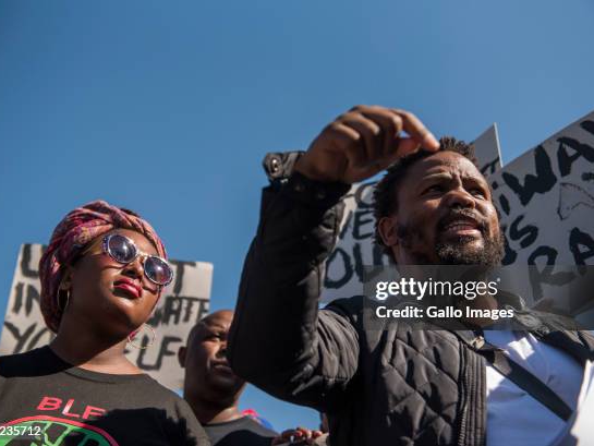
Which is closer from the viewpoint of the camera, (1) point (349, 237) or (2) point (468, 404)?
(2) point (468, 404)

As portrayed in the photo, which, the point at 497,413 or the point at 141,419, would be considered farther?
the point at 141,419

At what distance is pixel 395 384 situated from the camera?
158 centimetres

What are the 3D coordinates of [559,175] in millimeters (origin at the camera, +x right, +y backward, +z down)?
(1530, -3842, -279)

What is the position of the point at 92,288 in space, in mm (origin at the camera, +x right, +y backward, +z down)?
(-733, -2376, 234)

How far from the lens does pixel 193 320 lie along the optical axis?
18.1 feet

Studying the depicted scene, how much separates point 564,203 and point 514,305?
1787 millimetres

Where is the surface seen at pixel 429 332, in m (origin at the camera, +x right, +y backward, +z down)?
(0.36, -1.77, 0.29)

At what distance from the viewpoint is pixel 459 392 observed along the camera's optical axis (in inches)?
62.1

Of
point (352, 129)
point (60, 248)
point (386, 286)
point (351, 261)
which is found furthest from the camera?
point (351, 261)

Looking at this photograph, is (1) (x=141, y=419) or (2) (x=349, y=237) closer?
(1) (x=141, y=419)

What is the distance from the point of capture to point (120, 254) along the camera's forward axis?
2449 mm

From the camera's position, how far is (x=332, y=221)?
1.38 metres

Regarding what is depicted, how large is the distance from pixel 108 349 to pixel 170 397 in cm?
29

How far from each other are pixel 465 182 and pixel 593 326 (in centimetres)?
95

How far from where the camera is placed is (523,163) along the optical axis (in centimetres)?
416

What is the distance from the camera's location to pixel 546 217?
381 cm

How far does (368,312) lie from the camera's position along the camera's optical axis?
1814 mm

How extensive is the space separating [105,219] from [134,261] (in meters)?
0.26

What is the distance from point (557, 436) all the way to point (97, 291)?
5.17 feet

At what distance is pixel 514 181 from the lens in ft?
13.6

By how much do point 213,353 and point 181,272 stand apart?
6.71 ft

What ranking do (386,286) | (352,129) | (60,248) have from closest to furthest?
(352,129) → (386,286) → (60,248)
